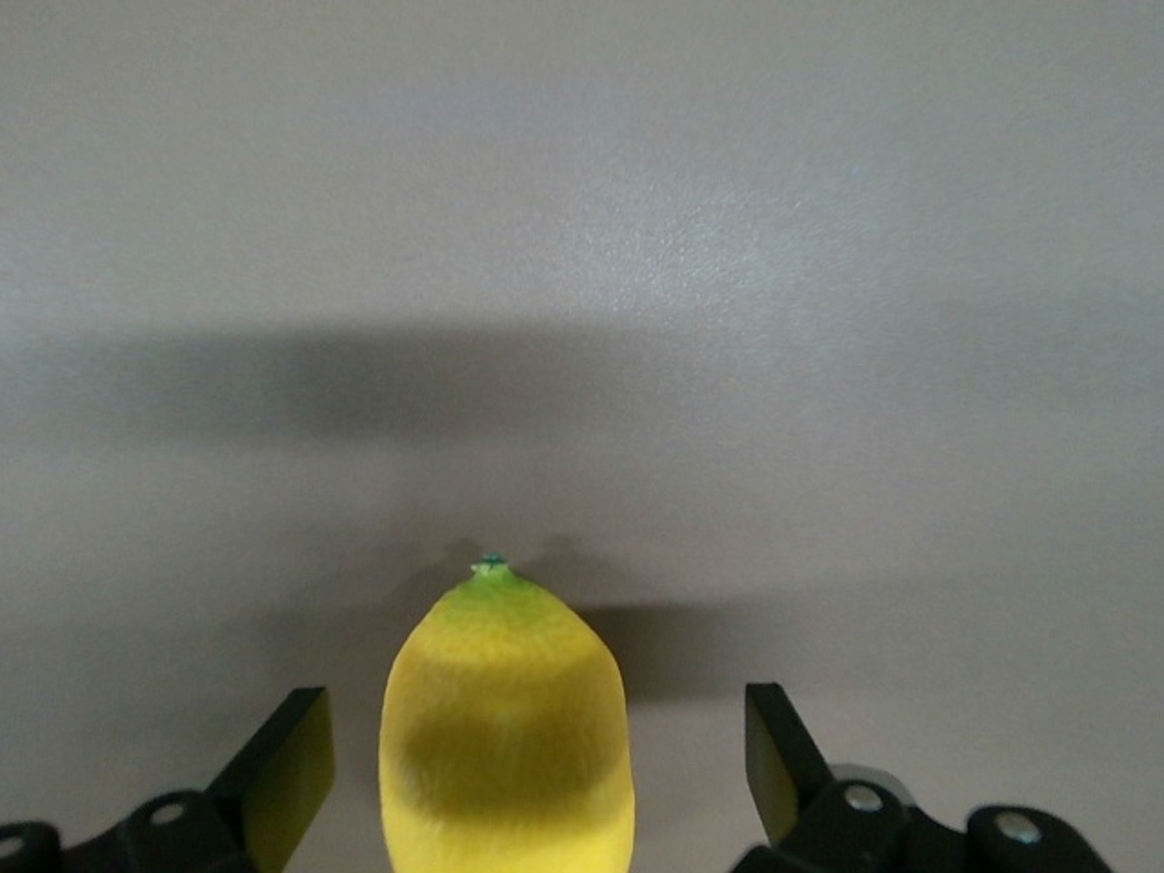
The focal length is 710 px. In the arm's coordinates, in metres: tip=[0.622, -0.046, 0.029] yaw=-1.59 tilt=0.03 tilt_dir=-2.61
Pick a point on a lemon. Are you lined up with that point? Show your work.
Lemon: pixel (502, 726)
Spot straight below the gripper: (540, 695)
Offset right in the image ≈ -0.007 m
Offset up in the image ≈ 0.004 m
Image right, in the arm's axes = (cos(yaw), sin(yaw)) = (cos(-1.59), sin(-1.59)) = (-0.019, -1.000)
Image up, in the arm's axes = (-sin(yaw), cos(yaw)) = (1.000, -0.019)
Move = offset right × image right + offset up × image up = -0.007 × (-0.019, -1.000) + 0.004 × (1.000, -0.019) = (0.004, 0.007) m
New position = tip + move = (0.622, -0.046) + (0.004, 0.007) = (0.626, -0.039) m
Length of the move = √(0.004² + 0.007²) = 0.008 m
Lined up (within 0.02 m)? 0.008 < 0.02, so yes
